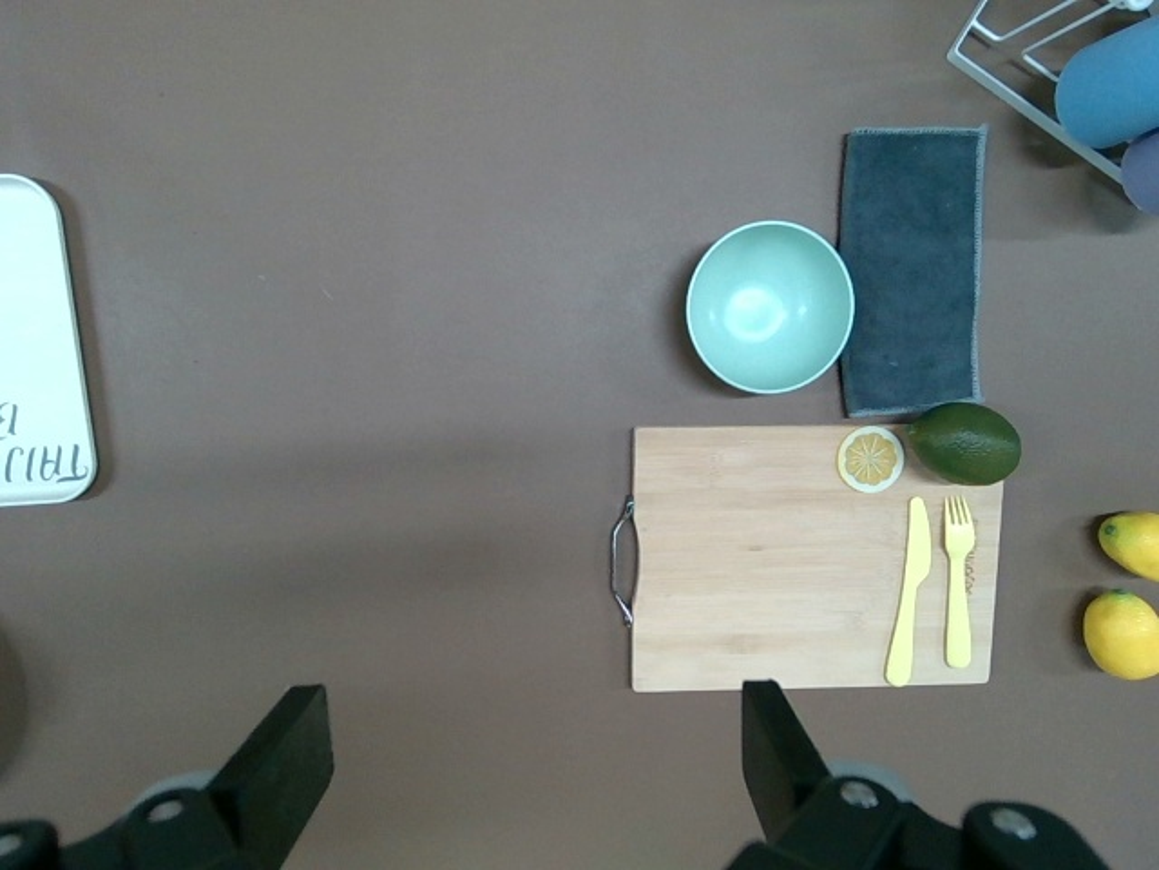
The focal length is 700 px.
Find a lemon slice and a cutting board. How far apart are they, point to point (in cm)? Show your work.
Lemon slice: pixel (871, 457), depth ~ 60.5 cm
Cutting board: pixel (770, 562), depth ~ 61.5 cm
Difference in the image plane ~ 12.6 cm
Depth difference = 61.5 - 60.5 = 1.0 cm
Total distance = sqrt(difference in the image plane**2 + depth difference**2) = sqrt(12.6**2 + 1.0**2) = 12.6 cm
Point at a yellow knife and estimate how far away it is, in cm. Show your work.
Position in the image: (899, 666)
Edge pixels: (898, 686), (924, 503)
Size in the image = sqrt((924 - 898)**2 + (686 - 503)**2) = 185 px
Real size ~ 16.9 cm
Distance from the camera = focal length * real size / size in the image = 700 * 16.9 / 185 = 63.9 cm
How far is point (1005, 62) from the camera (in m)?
0.579
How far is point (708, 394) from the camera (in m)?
0.602
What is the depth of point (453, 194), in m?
0.573
